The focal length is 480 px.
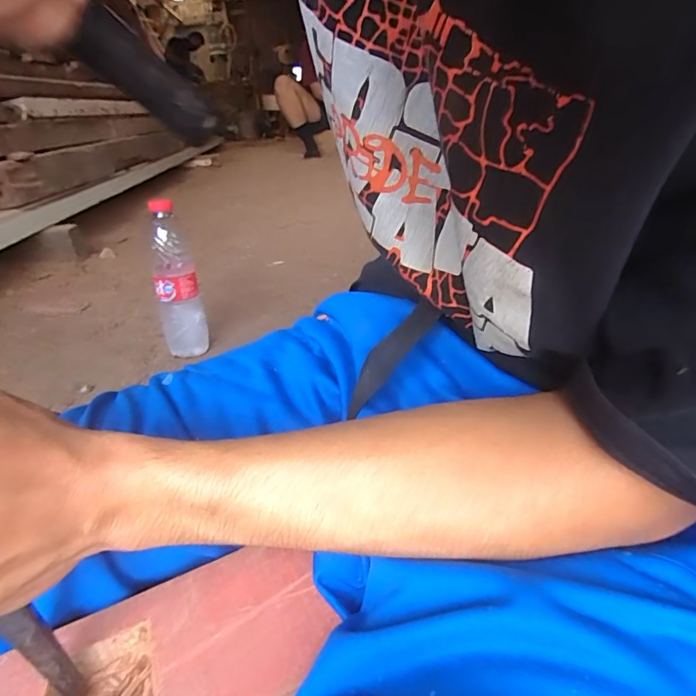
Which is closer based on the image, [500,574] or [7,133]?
[500,574]

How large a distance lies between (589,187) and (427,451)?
11.4cm

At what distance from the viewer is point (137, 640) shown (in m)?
0.275

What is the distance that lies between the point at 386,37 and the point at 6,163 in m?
1.195

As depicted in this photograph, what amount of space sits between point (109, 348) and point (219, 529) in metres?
0.689

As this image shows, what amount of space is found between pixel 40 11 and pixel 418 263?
21.4cm

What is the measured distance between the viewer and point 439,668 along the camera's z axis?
0.170m

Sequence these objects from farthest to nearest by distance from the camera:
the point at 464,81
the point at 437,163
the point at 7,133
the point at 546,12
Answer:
the point at 7,133
the point at 437,163
the point at 464,81
the point at 546,12

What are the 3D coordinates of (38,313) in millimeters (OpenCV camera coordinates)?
(-602, -67, 939)

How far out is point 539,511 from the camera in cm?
18.4

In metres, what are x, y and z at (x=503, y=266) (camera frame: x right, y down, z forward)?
(0.060, -0.032, 0.186)

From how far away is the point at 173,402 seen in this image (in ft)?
1.144

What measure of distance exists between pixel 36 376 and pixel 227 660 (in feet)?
2.135

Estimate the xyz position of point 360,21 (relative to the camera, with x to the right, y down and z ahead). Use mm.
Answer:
(5, -141, 208)

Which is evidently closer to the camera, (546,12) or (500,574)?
(546,12)

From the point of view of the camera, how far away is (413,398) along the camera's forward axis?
1.029ft

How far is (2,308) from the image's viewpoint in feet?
3.247

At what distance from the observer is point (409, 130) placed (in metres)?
0.231

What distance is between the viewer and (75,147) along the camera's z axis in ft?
4.667

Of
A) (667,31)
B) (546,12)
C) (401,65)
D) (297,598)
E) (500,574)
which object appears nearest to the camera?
(667,31)

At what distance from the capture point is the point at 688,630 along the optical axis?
0.172m

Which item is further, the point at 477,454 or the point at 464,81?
the point at 477,454

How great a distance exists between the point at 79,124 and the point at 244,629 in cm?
163.6
